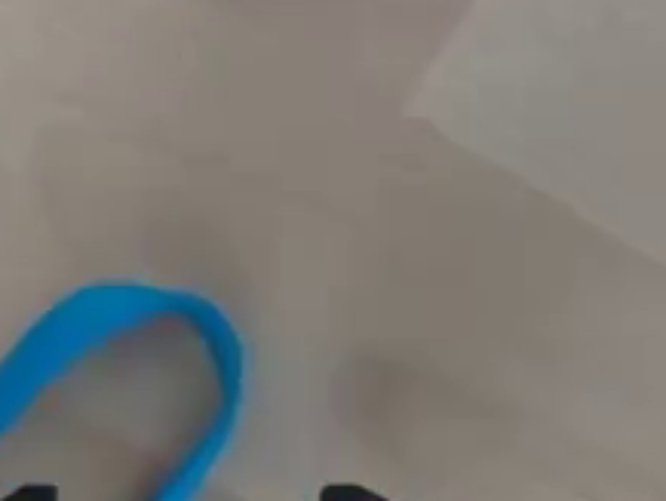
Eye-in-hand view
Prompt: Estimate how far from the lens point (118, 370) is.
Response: About 112 millimetres.

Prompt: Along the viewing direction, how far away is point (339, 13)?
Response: About 107 millimetres.

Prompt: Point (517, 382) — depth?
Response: About 118 millimetres.

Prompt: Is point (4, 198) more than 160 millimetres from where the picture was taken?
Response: No.

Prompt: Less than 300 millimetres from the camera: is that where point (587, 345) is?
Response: Yes.

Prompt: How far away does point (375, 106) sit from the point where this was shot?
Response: About 109 millimetres.

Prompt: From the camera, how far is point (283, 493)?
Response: About 117 millimetres.

